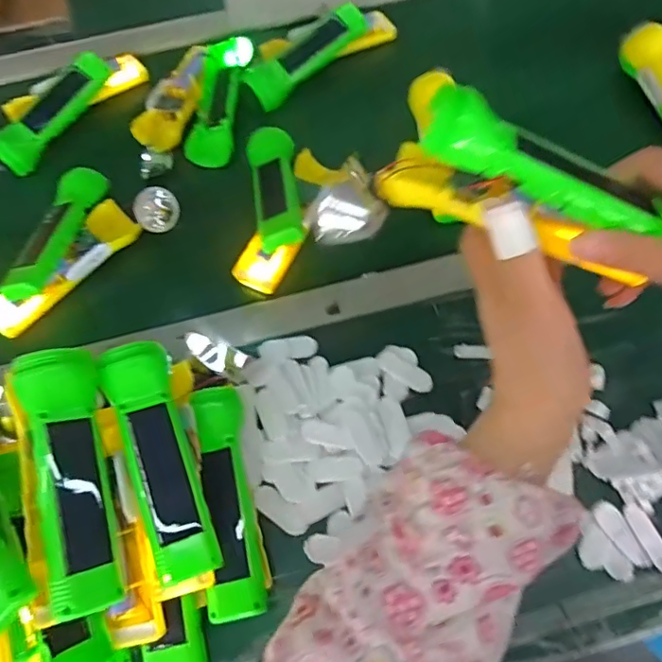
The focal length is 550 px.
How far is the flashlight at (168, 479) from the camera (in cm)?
37.9
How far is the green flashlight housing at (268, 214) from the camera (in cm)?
55.7
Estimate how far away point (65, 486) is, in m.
0.33
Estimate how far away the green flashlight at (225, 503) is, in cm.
40.6
